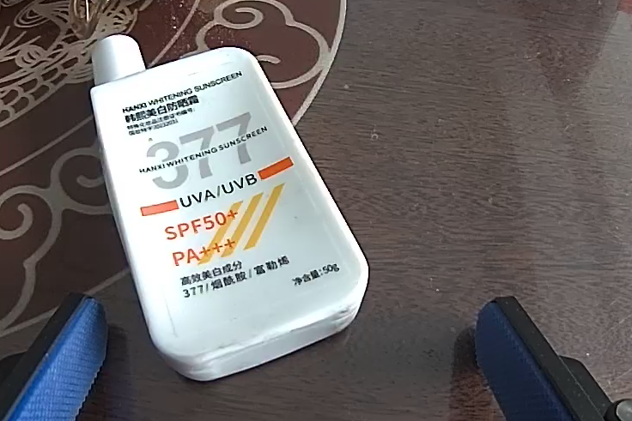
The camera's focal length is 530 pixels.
the white container at pixel (249, 266) width (real): 1.9 in
the white container at pixel (249, 266) distance to camera: 4.4 in
